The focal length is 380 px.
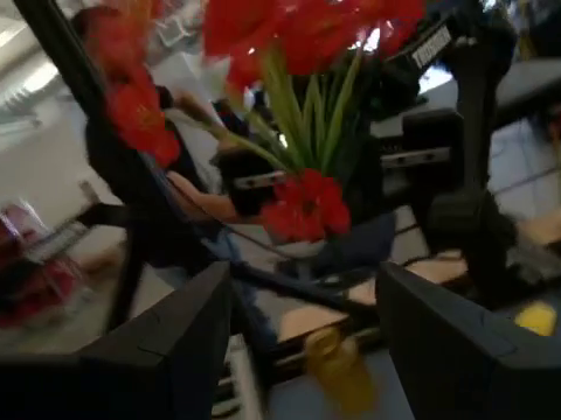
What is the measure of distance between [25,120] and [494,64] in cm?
505.0

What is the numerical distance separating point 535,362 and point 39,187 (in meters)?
5.203

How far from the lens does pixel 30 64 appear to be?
3.914 metres

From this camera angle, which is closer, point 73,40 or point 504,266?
point 73,40

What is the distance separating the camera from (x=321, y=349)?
47.2 centimetres

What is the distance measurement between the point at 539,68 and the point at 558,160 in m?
1.955

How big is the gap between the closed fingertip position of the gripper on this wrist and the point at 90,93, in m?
0.448

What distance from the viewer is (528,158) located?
8.934ft

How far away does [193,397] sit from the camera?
72 mm

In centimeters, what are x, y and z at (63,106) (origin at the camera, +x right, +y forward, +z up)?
(-259.2, 444.6, 123.4)

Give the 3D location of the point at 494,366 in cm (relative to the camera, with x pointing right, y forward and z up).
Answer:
(3.3, 5.9, -2.4)

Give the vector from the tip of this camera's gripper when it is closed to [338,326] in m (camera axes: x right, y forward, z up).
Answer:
(0.084, 0.499, -0.167)

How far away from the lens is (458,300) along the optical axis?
8.0cm

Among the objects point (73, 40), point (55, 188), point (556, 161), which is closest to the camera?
point (73, 40)

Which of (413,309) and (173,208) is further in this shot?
(173,208)

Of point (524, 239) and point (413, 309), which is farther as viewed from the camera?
point (524, 239)

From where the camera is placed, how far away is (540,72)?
0.899 metres

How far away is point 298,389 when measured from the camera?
0.553 metres

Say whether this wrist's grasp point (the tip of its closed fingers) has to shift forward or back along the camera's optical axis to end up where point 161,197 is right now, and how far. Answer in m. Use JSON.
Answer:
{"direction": "forward", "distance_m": 0.391}

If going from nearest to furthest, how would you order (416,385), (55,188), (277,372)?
1. (416,385)
2. (277,372)
3. (55,188)

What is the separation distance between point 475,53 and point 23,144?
16.470 ft

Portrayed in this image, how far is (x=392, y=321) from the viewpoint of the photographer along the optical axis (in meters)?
0.095

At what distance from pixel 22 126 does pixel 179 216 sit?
481.1cm

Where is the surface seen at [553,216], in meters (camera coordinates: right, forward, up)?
(0.451, 0.635, -0.011)

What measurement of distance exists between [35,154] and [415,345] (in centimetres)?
520.9

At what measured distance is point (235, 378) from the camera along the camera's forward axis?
1.780ft

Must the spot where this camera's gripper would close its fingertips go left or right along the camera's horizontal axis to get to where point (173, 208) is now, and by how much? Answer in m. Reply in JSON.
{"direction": "left", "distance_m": 0.152}
